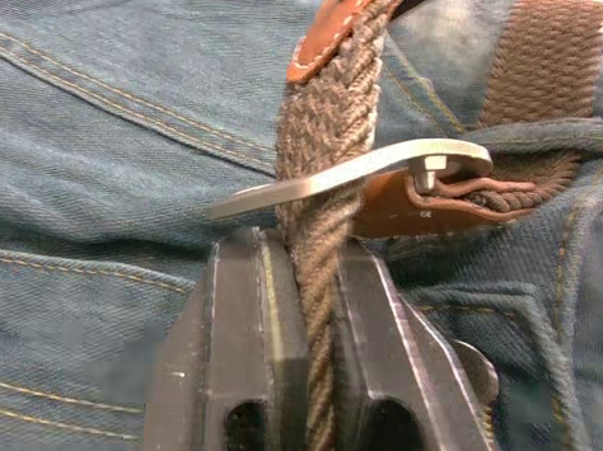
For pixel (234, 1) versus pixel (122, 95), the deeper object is pixel (234, 1).
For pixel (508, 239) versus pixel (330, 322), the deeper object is pixel (508, 239).
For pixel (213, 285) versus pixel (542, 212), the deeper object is pixel (542, 212).
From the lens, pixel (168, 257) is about 13.9 centimeters away.
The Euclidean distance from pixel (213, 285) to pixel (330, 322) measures 1.6 centimeters.
